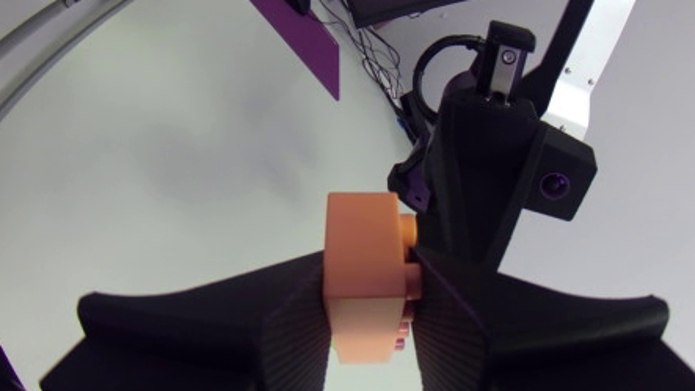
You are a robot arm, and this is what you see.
Q: What's the range from the camera to the orange brick at pixel (366, 274)?
1) 18 cm
2) 10 cm
A: 2
Q: How much is the distance from the orange brick at pixel (366, 274) to the point at (664, 200)?
1) 87 cm
2) 163 cm
A: 1
Q: Range to the point at (204, 253)?
1) 24 cm
2) 66 cm
3) 40 cm
4) 109 cm
A: 1
Q: Note to self: check how much farther the point at (521, 14) is from the camera than the point at (132, 233).
1) 50 cm
2) 242 cm
3) 110 cm
A: 3
Q: Give me the range from the camera to the point at (308, 291).
1) 8 cm
2) 16 cm
3) 32 cm
A: 1
Q: What depth would a depth sensor at the camera report for the point at (664, 200)?
1) 59 cm
2) 103 cm
A: 1
Q: What's the front-to-back distance from the point at (639, 322) to the point at (438, 352), relative to the camera?
1) 4 cm
2) 7 cm
A: 1
